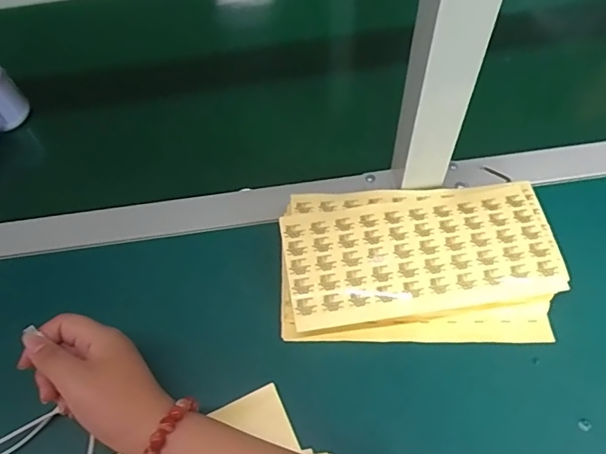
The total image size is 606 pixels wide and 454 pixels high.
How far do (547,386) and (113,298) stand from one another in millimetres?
393

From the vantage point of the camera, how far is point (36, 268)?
18.05 inches

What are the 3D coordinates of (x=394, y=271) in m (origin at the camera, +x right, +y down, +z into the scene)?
(0.075, 0.037, 0.402)

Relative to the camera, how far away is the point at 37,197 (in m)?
0.639

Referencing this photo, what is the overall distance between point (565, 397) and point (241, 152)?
0.655 metres

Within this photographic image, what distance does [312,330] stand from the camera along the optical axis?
1.295 ft

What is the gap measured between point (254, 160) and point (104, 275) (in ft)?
1.604

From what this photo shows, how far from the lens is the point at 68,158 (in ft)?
2.139

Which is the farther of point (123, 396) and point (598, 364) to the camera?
point (598, 364)

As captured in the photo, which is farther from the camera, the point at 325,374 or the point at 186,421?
the point at 325,374

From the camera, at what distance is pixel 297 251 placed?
410 mm

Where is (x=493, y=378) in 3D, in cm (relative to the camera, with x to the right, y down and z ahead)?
(15.0, 12.0, 38.8)

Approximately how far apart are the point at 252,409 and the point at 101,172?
1.572 feet

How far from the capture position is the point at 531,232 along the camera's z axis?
0.415 meters

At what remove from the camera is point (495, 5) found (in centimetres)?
30.6

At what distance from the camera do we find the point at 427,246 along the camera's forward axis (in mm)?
411

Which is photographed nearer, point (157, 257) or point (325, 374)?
point (325, 374)

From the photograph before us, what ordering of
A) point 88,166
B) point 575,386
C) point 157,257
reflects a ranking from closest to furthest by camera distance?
point 575,386 < point 157,257 < point 88,166

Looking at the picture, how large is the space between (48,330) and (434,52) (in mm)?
337

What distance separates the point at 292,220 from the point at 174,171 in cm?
46.2

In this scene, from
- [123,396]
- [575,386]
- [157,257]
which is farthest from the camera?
[157,257]

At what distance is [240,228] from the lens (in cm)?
47.3

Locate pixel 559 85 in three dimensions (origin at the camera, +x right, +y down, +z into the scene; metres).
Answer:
(0.649, -0.359, 1.254)
